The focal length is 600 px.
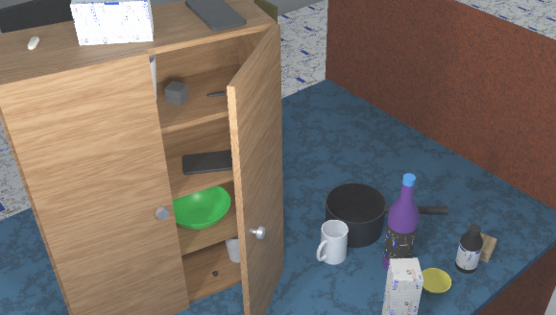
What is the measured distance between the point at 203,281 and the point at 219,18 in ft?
2.307

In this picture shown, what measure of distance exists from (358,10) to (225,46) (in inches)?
34.45

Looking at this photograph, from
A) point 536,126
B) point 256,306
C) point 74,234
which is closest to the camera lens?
point 74,234

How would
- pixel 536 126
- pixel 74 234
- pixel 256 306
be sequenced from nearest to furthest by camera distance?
pixel 74 234 < pixel 256 306 < pixel 536 126

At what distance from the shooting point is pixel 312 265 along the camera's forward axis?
1.608m

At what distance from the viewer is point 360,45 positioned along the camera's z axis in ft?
7.091

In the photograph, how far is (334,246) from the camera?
1567 mm

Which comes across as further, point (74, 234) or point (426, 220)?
point (426, 220)

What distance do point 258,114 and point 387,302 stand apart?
572 millimetres

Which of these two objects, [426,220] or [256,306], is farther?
[426,220]

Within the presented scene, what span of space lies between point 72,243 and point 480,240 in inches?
38.18

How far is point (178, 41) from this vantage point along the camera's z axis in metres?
1.117

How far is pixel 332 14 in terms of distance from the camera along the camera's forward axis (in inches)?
87.25

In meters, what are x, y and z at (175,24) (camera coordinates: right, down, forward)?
(-0.196, -0.255, 1.175)

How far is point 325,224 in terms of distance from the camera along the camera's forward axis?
159.6 centimetres

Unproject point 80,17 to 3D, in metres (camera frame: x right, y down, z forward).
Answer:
(-0.341, -0.242, 1.075)

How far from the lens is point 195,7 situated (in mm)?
1219

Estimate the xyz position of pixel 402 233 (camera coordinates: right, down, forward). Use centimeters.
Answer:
(31.2, 19.1, 148.6)

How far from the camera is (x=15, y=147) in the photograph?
106.9 cm

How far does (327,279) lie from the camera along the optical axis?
1.567 m

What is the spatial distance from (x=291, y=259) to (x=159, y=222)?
0.451 meters

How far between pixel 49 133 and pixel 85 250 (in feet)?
0.949
